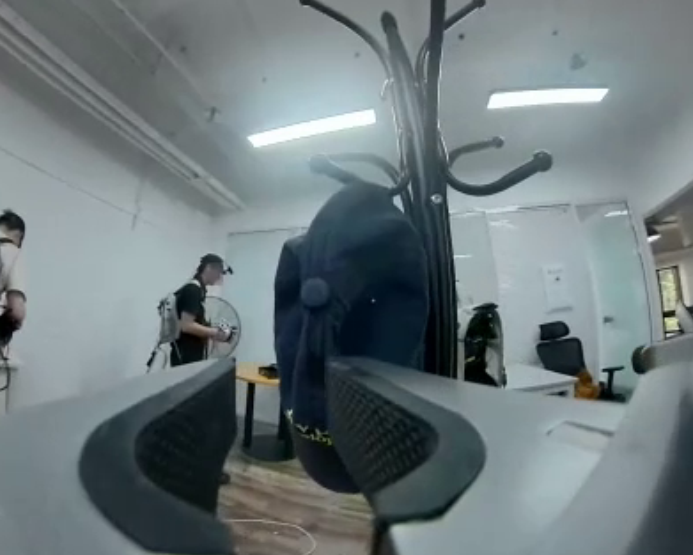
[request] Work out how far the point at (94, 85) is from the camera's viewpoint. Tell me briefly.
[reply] The camera sees the point at (94, 85) at a depth of 1.13 meters.
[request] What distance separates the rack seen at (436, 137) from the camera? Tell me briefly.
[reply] The rack seen at (436, 137) is at a depth of 0.28 meters.
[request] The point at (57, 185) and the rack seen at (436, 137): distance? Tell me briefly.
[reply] The 3D distance between the point at (57, 185) and the rack seen at (436, 137) comes to 2.76 meters.
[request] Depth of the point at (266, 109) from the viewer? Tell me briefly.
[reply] The estimated depth of the point at (266, 109) from the camera is 2.88 meters.
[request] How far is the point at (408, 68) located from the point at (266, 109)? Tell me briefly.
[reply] From the point at (408, 68) to the point at (266, 109) it is 3.32 meters.
